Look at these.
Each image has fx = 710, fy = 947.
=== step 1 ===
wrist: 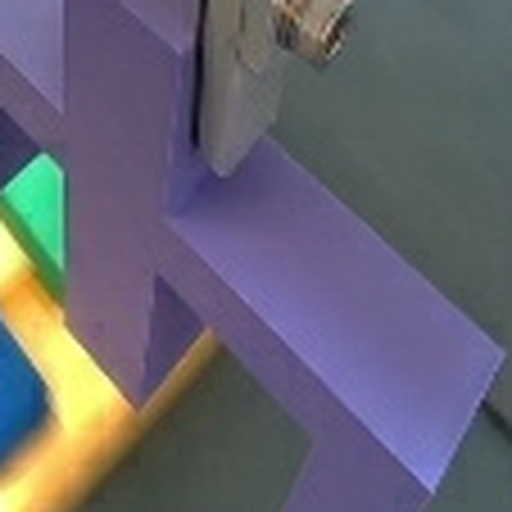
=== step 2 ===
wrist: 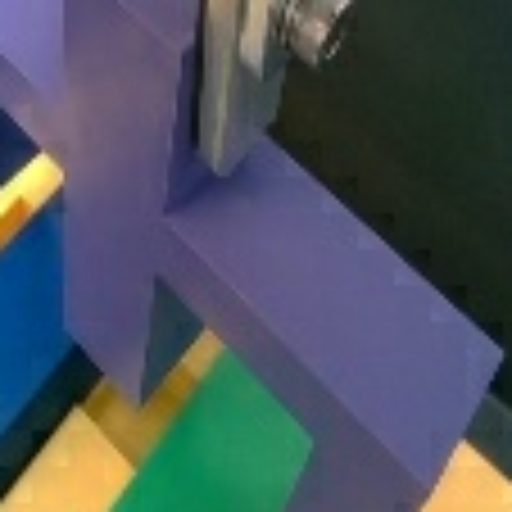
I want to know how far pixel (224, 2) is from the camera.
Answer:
4.6 inches
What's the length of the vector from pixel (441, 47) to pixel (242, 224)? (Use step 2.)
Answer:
6.1 inches
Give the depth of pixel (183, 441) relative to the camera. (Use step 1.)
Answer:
16.3 inches
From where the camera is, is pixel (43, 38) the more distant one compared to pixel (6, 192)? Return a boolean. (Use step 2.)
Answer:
false
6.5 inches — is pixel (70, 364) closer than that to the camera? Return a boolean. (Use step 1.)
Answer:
false
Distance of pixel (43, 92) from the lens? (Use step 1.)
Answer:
6.4 inches
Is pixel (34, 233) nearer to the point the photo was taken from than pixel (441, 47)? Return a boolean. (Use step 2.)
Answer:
true
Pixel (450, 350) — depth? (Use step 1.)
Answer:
6.0 inches
